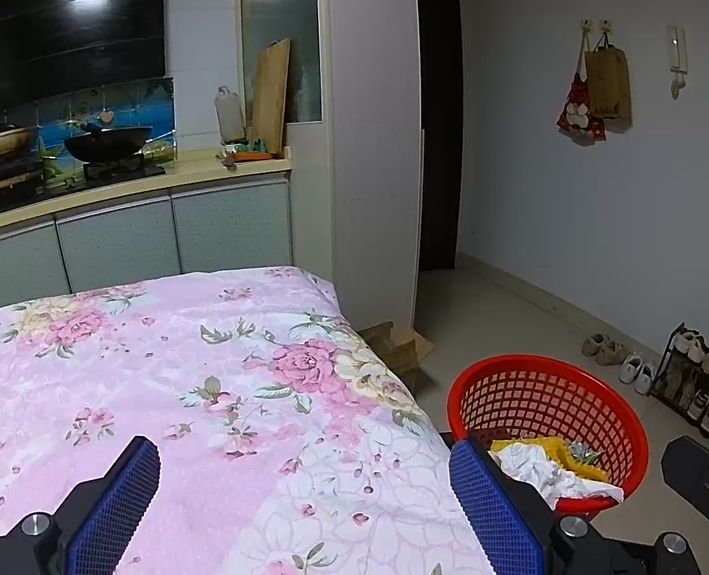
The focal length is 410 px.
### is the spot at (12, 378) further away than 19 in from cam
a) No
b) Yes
a) No

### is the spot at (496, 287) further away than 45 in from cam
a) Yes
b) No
a) Yes

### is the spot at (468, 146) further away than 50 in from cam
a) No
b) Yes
b) Yes

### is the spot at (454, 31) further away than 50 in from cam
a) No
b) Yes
b) Yes

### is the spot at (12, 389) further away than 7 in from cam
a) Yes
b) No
a) Yes

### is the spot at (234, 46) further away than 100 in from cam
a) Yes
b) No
b) No

